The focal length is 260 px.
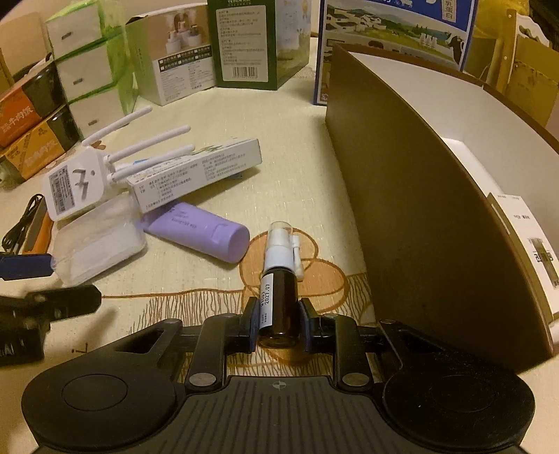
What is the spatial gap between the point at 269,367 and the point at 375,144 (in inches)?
6.18

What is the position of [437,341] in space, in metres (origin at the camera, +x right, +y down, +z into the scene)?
(0.058, 0.036, 0.077)

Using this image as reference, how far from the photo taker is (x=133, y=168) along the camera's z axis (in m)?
0.216

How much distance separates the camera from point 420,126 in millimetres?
97

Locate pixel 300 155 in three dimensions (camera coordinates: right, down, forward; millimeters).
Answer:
(25, -96, 281)

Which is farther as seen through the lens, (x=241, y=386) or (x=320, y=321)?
(x=320, y=321)

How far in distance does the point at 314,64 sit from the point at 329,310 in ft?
2.104

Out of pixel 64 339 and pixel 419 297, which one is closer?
pixel 419 297

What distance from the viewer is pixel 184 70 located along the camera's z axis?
38.2 centimetres

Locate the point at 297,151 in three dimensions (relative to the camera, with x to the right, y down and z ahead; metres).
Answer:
(0.022, -0.104, 0.287)

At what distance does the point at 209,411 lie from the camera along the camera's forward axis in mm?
47

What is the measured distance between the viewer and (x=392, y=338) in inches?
2.99

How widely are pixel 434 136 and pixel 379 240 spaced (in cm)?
8.5

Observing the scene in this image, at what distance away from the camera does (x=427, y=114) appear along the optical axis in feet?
0.997

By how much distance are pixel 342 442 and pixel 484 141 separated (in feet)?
1.399

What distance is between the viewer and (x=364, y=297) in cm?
17.5

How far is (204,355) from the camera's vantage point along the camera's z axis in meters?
0.068

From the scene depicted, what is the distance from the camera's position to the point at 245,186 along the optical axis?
0.248 m

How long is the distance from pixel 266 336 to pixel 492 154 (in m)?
0.387

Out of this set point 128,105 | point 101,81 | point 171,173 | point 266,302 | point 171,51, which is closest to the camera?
point 266,302

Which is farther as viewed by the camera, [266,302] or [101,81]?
[101,81]

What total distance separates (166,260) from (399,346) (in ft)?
0.586

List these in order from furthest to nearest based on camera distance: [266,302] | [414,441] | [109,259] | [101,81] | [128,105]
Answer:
1. [128,105]
2. [101,81]
3. [109,259]
4. [266,302]
5. [414,441]
